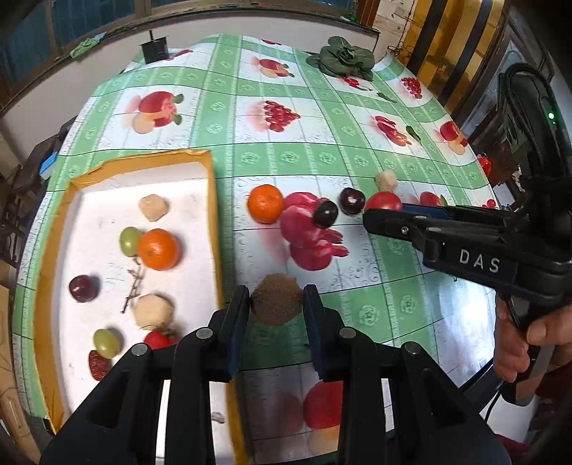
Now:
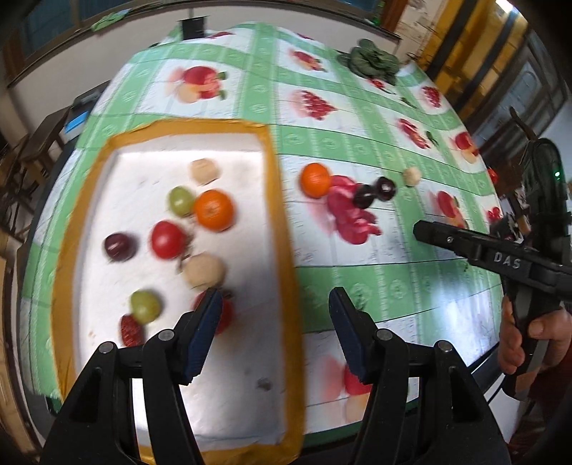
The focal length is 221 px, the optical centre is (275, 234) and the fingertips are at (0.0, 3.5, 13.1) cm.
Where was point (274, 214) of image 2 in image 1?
[213, 250]
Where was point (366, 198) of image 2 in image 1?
[327, 215]
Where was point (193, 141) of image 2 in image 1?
[143, 176]
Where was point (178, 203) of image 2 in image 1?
[127, 244]
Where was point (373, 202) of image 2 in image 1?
[337, 219]
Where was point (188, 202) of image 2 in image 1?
[135, 243]
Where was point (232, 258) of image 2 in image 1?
[179, 296]
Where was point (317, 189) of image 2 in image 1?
[265, 214]
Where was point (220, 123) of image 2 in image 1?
[164, 155]
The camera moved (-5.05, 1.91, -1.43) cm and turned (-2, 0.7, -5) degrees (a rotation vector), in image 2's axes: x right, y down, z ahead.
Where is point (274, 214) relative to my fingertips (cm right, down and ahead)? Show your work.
In image 1: (213, 250)
Lens distortion: small
With the camera's turn undone = (213, 250) rotated by (2, -0.7, 5) degrees = (209, 237)
Disparity in x = 209 - 274 = -65 px
Pixels from centre = 209 - 275 = -66 px
Depth = (focal length × move right - pixels from centre × move ahead) / disparity = (221 × (-5.05) - (-66) × (-1.43)) / (-65) = (-1116.05 - 94.38) / (-65) = -1210.43 / (-65) = 18.6 cm
Right of the camera = (x - centre x) × depth / focal length = (274 - 275) × 18.6 / 221 = -0.1 cm
Down from the camera = (y - centre y) × depth / focal length = (214 - 234) × 18.6 / 221 = -1.7 cm
Offset = (right, down, depth) - fingertips = (-0.1, -1.7, 18.6) - (0.0, 3.5, 13.1) = (-0.1, -5.2, 5.5) cm
Between the fingers? no
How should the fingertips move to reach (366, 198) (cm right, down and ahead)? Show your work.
In image 1: (327, 215)
Lens distortion: too large to triangulate
Estimated depth ≈ 22.1 cm
Right of the camera ≈ 9.9 cm
Down from the camera ≈ -3.9 cm
Offset = (right, down, depth) - fingertips = (9.9, -3.9, 22.1) - (0.0, 3.5, 13.1) = (9.9, -7.4, 9.0) cm
Between the fingers? no
